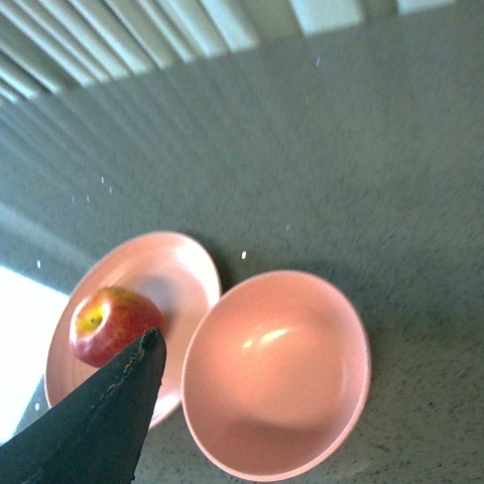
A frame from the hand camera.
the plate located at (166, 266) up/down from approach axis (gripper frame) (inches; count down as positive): 6.4
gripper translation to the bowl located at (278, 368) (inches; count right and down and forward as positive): [-0.5, 6.8, 5.9]
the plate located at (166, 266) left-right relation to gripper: left
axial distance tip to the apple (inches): 7.3
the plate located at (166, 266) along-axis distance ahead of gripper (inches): 11.1
